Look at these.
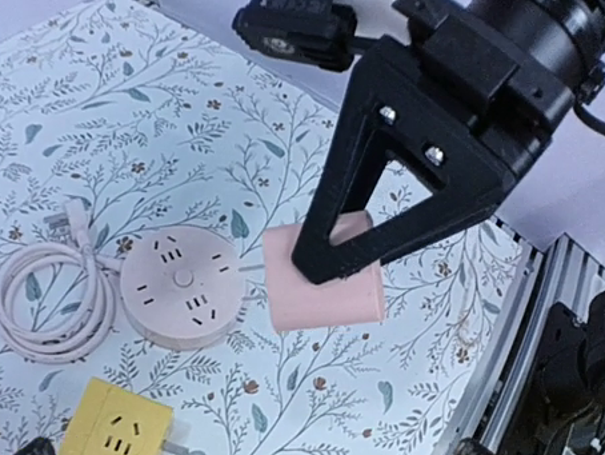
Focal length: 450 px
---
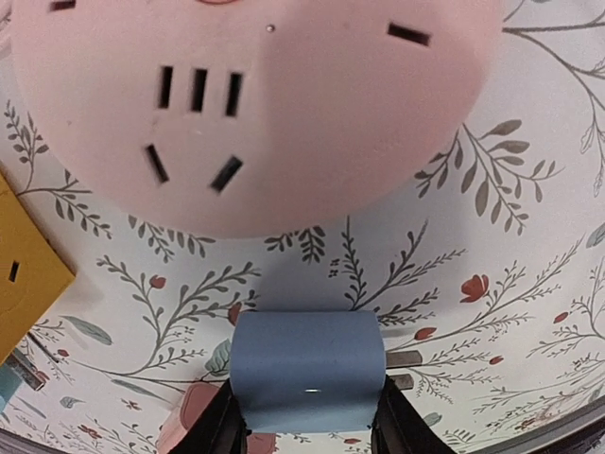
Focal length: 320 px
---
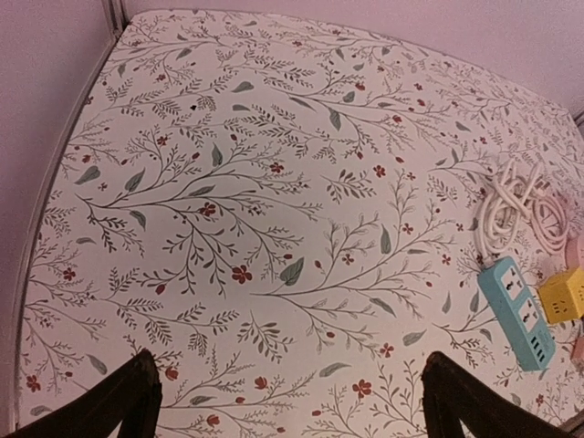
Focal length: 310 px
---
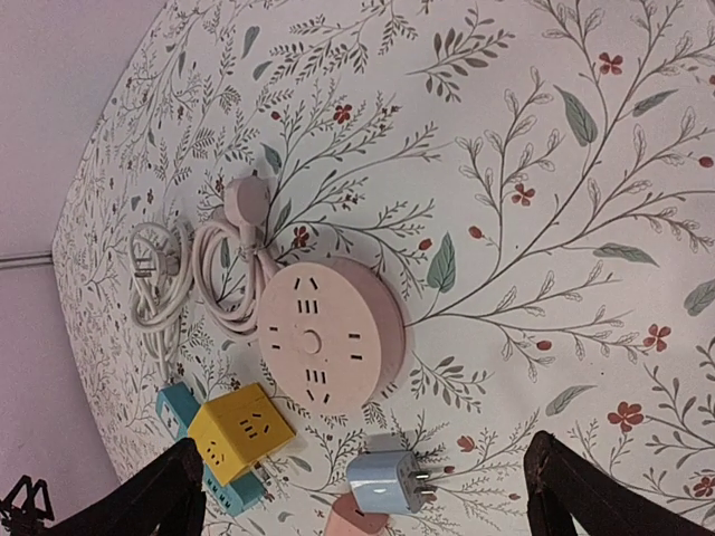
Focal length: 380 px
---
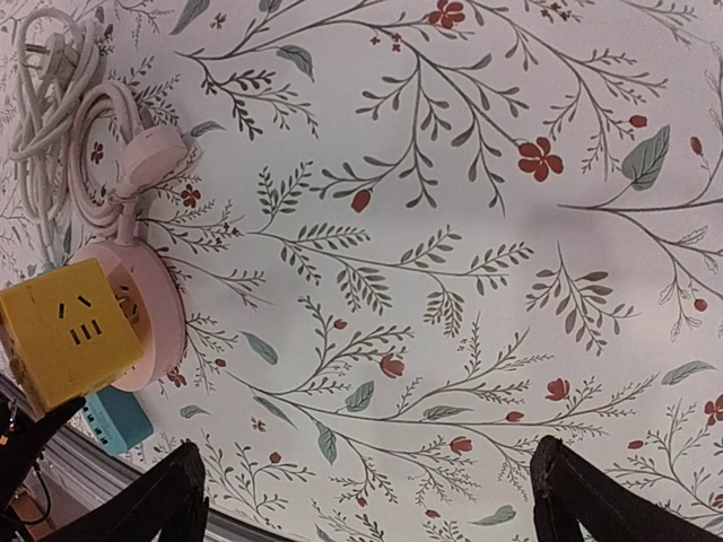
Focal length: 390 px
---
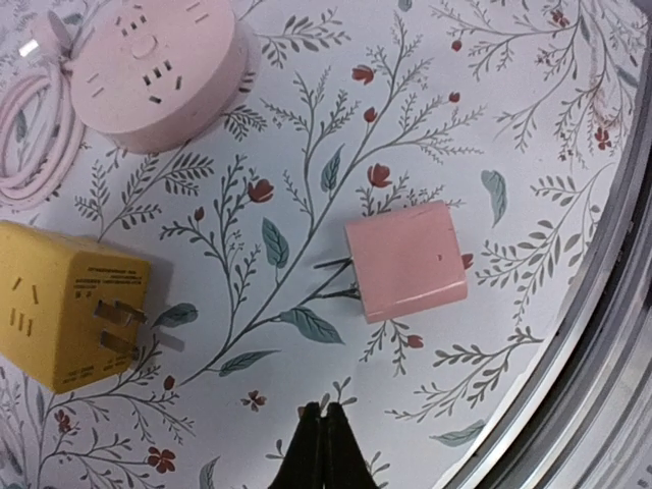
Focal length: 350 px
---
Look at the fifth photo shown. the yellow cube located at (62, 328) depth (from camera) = 13.8 cm.
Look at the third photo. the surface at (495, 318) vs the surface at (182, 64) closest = The surface at (495, 318).
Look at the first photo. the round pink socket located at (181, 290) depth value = 34.0 cm.
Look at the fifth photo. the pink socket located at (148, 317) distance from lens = 19.4 cm.
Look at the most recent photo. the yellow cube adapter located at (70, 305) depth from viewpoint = 10.4 cm.
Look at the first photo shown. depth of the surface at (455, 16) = 12.5 cm.
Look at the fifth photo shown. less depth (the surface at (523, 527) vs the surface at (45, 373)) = The surface at (45, 373).
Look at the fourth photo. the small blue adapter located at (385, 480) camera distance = 21.6 cm.
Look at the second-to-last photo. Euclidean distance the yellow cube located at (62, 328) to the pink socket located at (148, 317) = 5.8 cm.
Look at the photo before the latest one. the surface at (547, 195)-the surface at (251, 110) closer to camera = The surface at (547, 195).
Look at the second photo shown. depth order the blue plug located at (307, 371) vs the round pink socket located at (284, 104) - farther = The blue plug.
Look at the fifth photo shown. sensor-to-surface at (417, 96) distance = 15.4 cm.
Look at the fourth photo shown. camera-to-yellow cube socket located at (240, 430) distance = 26.5 cm.
